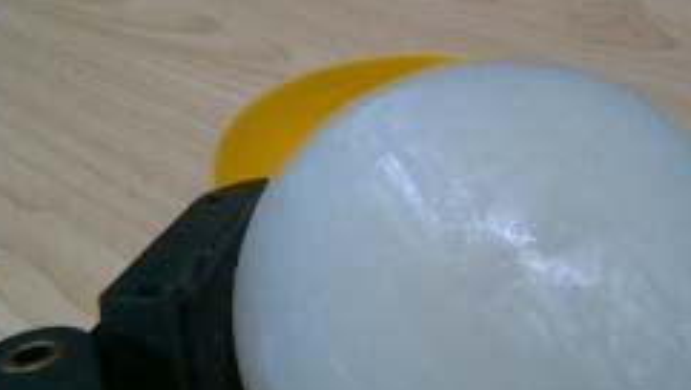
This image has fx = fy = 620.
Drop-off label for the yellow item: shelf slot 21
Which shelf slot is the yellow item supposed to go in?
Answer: The yellow item should go in shelf slot 21.
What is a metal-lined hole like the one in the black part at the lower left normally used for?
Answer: Holding a screw or bolt
In three-dimensional space, how far apart are the white ball at pixel (508, 314) and point (678, 4)? Give it in inches. Reply in plain English.
Answer: The estimated distance from point (678, 4) to the white ball at pixel (508, 314) is 8.0 in.
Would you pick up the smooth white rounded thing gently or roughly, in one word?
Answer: Gently
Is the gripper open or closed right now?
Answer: Can't tell from this view
